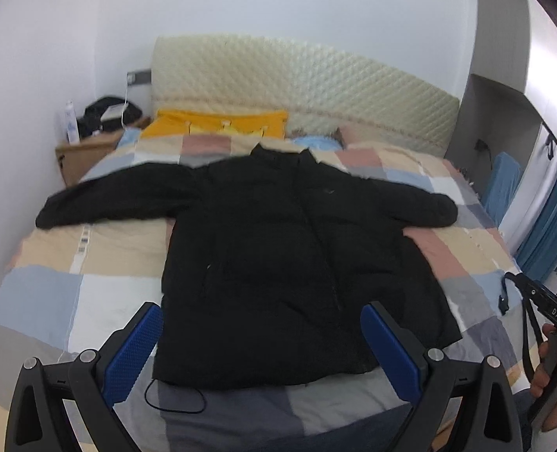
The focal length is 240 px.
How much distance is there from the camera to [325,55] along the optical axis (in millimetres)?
935

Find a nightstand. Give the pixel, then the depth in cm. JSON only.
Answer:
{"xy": [86, 153], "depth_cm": 81.7}

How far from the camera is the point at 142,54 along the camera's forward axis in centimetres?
90.5

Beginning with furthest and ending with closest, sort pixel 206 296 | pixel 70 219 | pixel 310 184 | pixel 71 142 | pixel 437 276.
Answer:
pixel 71 142, pixel 310 184, pixel 437 276, pixel 70 219, pixel 206 296

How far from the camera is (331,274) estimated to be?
420 millimetres

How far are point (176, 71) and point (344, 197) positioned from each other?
0.990m

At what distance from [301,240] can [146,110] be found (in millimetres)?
1254

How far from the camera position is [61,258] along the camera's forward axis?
1.197ft

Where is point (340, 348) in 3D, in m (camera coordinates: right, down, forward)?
(0.088, 0.166, 0.290)

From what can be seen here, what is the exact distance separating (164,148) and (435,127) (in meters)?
1.434

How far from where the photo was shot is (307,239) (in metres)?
0.485

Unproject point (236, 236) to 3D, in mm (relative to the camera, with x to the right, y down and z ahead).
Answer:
(-81, 21, 465)

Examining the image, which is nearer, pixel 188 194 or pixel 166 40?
pixel 188 194

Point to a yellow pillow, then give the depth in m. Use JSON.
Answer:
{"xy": [219, 124], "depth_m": 0.936}

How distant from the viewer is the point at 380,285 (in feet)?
1.324

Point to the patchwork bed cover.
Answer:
(51, 297)

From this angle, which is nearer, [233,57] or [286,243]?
[286,243]

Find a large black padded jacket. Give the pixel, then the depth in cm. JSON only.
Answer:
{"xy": [266, 242], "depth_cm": 45.9}

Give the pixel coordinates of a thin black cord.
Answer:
(176, 399)

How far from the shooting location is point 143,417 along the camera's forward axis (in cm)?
20.3

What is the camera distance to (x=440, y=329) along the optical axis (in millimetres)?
338

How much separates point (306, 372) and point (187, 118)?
103.4cm
